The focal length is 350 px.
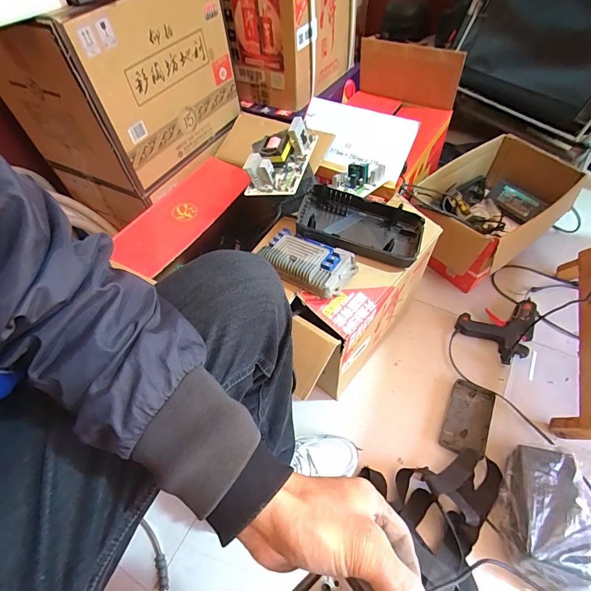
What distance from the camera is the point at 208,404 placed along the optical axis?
254mm

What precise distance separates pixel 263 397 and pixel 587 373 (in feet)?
2.155

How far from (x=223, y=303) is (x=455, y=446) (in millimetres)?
614

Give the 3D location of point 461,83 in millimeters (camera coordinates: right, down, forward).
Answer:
(482, -616, 1015)

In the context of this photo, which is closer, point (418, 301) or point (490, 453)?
point (490, 453)

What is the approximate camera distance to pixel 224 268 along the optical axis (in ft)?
1.118

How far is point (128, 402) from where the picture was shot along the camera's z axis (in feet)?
0.794

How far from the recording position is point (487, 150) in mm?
989

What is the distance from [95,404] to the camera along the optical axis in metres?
0.239

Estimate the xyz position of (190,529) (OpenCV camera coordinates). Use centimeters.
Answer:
(-19.4, 43.4, 64.9)

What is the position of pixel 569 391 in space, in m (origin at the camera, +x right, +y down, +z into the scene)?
(0.589, 0.206, 0.753)

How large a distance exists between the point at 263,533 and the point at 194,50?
0.877 m

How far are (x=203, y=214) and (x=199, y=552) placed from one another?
66.3 centimetres

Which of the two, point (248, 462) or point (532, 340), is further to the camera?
point (532, 340)

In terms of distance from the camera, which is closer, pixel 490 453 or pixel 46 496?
pixel 46 496

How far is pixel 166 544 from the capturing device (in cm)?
63.6

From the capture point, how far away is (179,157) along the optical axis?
2.698 ft

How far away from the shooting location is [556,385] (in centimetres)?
75.6

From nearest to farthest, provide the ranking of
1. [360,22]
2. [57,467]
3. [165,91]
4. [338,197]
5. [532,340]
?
1. [57,467]
2. [338,197]
3. [165,91]
4. [532,340]
5. [360,22]

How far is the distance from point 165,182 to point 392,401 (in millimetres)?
714

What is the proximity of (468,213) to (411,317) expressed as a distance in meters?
0.357

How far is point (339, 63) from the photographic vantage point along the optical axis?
101.4 cm

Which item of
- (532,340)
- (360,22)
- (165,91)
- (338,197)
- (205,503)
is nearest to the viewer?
(205,503)
